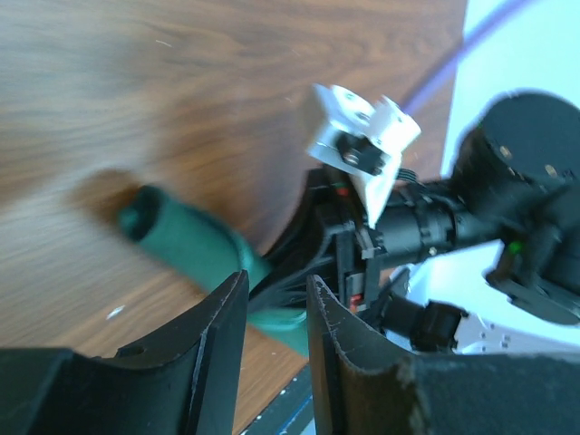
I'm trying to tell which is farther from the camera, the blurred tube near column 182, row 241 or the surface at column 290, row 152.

The surface at column 290, row 152

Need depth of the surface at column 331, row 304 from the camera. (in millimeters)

105 mm

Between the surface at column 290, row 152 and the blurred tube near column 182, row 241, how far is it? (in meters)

0.146 m

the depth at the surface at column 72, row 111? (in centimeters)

17.7 cm

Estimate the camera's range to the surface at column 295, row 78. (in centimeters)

30.0 cm

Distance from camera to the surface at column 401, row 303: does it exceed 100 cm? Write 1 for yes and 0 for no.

0

